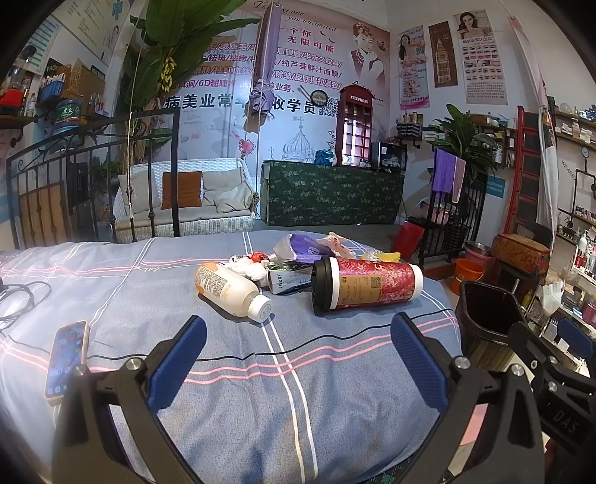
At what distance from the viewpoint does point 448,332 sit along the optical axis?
29.1cm

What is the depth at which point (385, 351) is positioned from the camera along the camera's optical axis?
0.26 metres

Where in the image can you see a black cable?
[22, 298]

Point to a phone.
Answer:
(65, 359)

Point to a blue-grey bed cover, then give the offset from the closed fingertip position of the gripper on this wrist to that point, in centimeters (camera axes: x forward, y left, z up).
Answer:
(261, 391), offset (6.5, 3.8, -10.5)

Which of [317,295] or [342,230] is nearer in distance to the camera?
[317,295]

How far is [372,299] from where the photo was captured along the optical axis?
0.33 metres

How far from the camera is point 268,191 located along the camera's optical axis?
2.46m

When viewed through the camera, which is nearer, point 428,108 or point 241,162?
point 241,162

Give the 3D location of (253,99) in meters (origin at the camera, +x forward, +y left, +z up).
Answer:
(2.068, 0.503, 1.672)

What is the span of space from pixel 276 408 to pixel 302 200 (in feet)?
8.14

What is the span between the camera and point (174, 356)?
7.4cm

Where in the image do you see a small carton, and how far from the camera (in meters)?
[289,279], 0.397 meters

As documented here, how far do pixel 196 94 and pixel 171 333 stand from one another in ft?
9.45

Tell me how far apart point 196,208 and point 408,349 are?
1.88 m

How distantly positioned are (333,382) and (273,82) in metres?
3.10

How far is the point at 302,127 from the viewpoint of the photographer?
264.7 cm

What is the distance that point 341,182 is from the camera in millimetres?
2628

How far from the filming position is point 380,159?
2.82 meters

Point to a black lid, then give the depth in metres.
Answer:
[322, 285], 0.320 metres

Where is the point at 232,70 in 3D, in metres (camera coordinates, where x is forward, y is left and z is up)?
(2.063, 0.821, 2.233)

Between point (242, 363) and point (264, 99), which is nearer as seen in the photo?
point (242, 363)

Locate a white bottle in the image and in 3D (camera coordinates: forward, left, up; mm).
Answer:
[231, 290], at (317, 98, -57)
